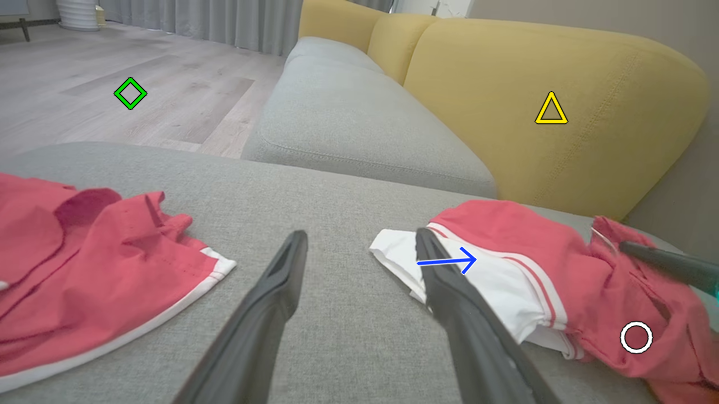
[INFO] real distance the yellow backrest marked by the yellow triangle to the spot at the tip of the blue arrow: 0.536 m
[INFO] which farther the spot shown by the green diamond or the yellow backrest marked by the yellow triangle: The spot shown by the green diamond
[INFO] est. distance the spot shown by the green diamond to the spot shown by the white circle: 1.893 m
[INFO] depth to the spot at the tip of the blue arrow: 0.216 m
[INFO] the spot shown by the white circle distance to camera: 0.186 m
